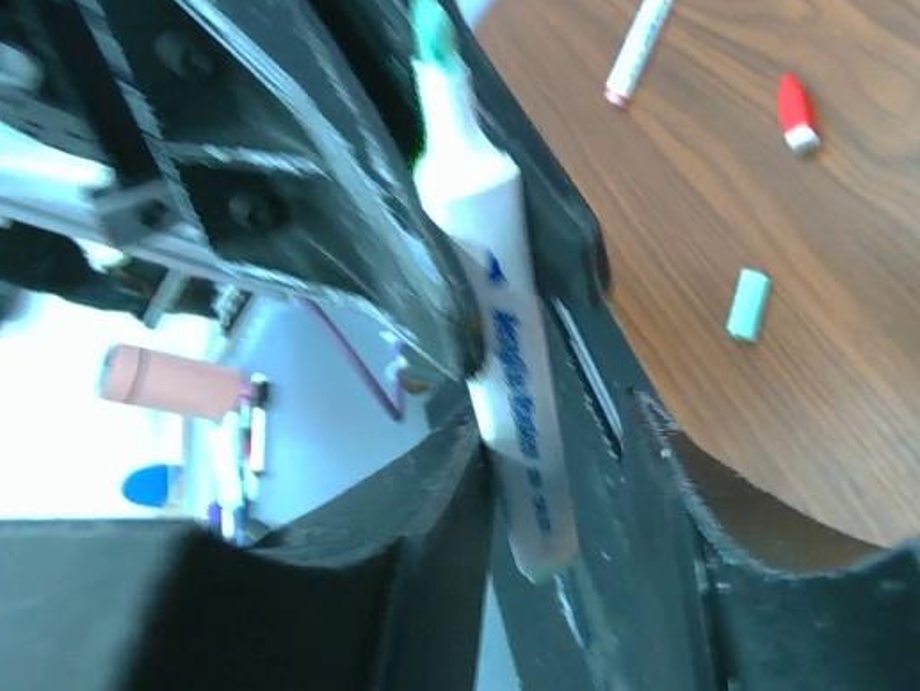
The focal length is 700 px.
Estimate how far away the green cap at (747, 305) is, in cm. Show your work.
Actual size ~ 3.3 cm
Edge pixels: (739, 340), (756, 272)
Size in pixels = sqrt((756 - 739)**2 + (340 - 272)**2) = 70 px
Depth = focal length * actual size / size in pixels = 700 * 3.3 / 70 = 33.0 cm
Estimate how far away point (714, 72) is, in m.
0.391
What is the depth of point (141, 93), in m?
0.119
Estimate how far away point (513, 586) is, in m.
0.384
